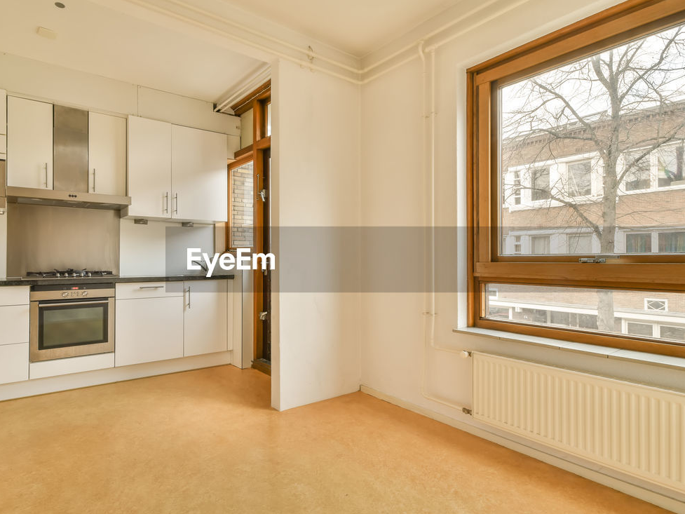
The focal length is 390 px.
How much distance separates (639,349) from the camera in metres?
2.12

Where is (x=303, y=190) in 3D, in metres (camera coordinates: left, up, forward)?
(0.32, 0.52, 3.08)

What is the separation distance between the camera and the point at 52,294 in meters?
3.03

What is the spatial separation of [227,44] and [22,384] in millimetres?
3157

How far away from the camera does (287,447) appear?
238cm

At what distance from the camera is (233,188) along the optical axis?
4478 millimetres

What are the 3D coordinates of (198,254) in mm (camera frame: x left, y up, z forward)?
(1660, 30, 4349)

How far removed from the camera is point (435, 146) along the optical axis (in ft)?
9.45

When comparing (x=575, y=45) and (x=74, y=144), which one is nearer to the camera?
(x=575, y=45)

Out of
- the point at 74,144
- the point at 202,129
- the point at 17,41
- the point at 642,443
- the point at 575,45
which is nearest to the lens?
the point at 642,443

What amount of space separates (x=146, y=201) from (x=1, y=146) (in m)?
1.20

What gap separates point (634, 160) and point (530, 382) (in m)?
1.27

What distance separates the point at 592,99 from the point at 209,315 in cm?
353

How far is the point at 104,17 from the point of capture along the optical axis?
2631mm

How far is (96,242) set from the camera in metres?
3.72

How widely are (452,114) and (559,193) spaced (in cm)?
86

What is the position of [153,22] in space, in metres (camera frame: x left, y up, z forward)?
(1.22, 1.50, 2.42)

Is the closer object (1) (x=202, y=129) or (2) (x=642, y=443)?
(2) (x=642, y=443)

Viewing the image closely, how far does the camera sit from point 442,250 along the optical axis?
2.84 metres

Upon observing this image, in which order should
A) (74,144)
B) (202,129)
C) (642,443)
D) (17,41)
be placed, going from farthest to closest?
1. (202,129)
2. (74,144)
3. (17,41)
4. (642,443)

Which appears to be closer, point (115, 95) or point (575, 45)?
point (575, 45)

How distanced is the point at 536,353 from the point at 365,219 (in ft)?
5.43

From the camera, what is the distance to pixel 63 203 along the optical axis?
3318 millimetres
